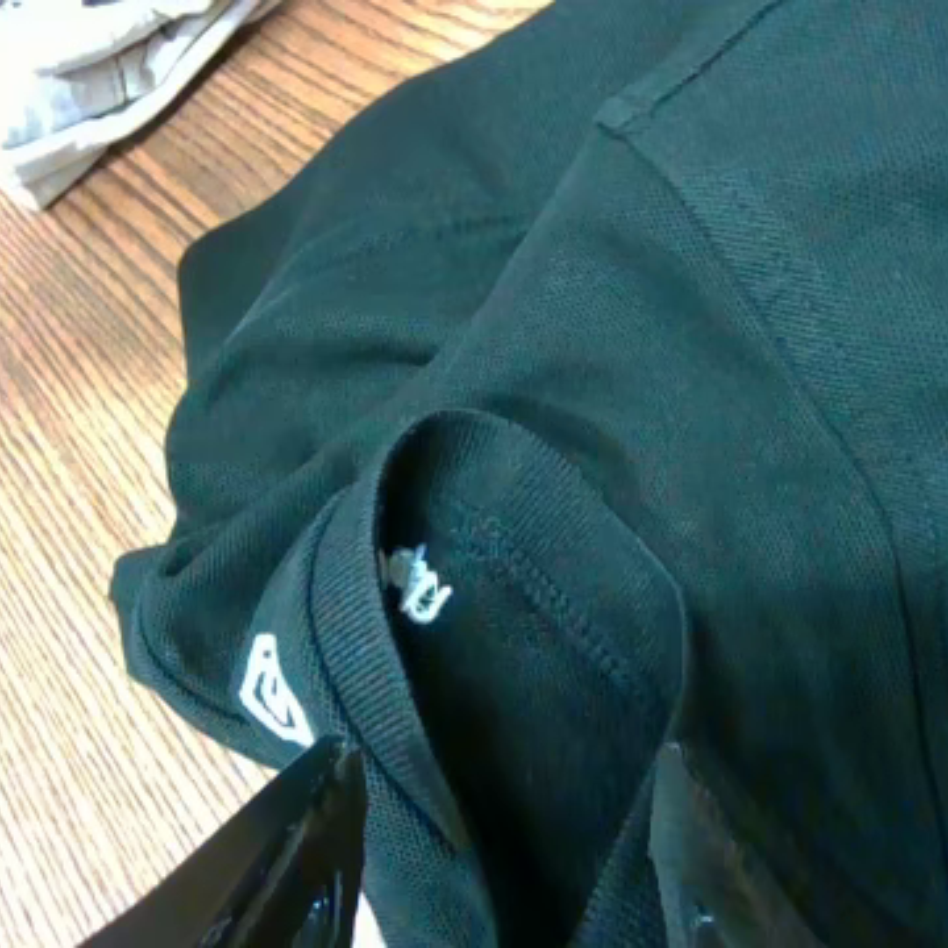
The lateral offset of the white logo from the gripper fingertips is 3.5 cm to the left.
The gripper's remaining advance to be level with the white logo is 3.3 cm.
